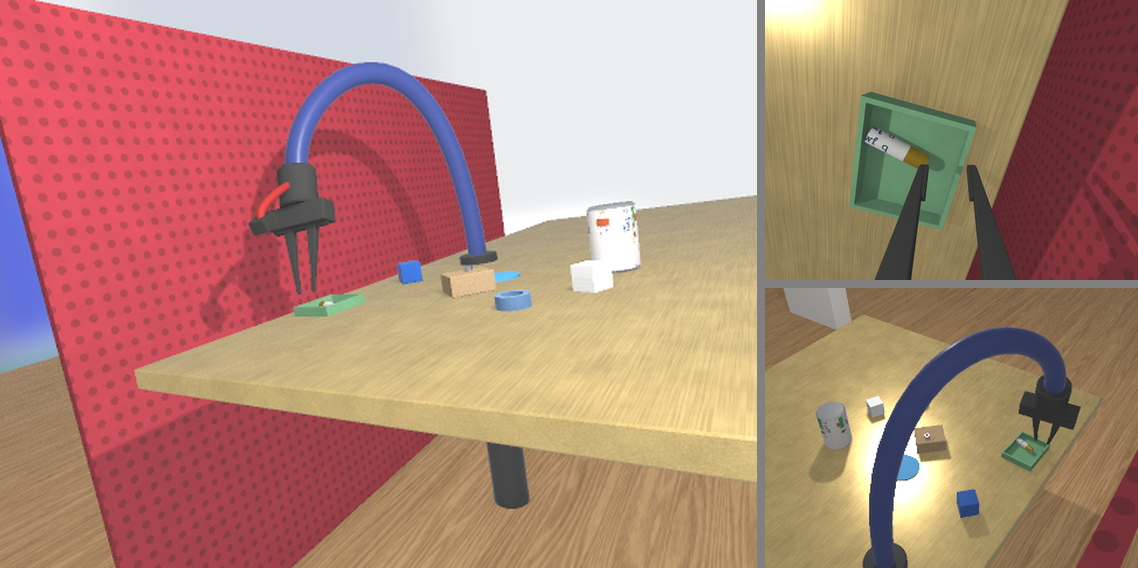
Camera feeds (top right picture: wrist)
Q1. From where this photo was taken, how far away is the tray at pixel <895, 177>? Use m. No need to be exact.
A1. 0.19 m

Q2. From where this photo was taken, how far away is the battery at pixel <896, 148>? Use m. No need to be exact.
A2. 0.16 m

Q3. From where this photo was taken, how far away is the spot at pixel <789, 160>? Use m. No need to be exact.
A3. 0.19 m

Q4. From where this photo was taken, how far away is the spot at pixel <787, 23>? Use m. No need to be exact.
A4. 0.15 m

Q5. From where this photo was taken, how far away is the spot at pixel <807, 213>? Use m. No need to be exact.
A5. 0.21 m

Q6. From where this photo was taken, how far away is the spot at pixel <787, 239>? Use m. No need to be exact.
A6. 0.23 m

